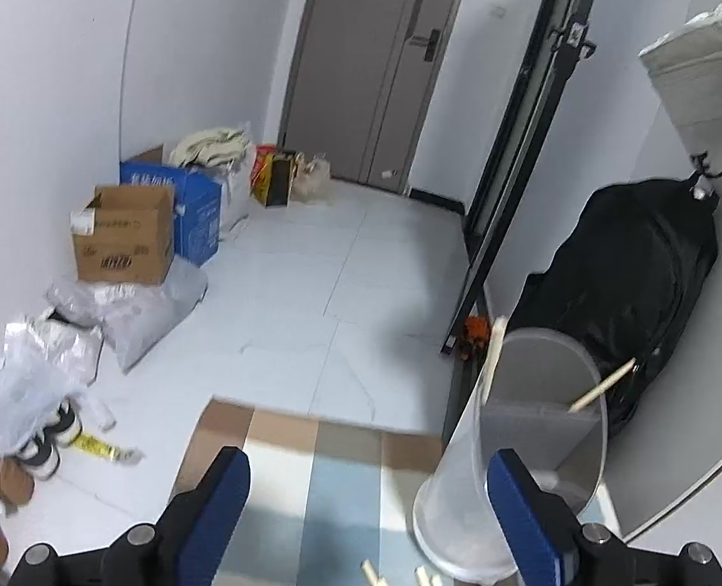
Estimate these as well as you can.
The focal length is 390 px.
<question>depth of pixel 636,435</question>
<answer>It's 0.431 m away.</answer>
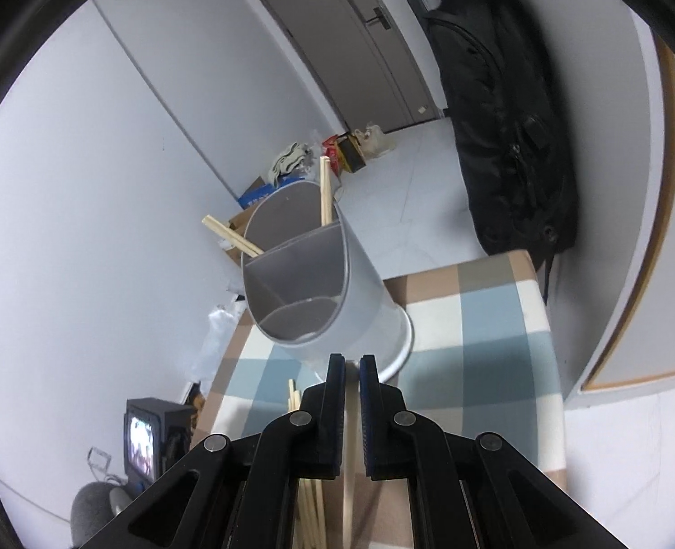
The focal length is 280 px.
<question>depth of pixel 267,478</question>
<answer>It's 0.051 m away.</answer>
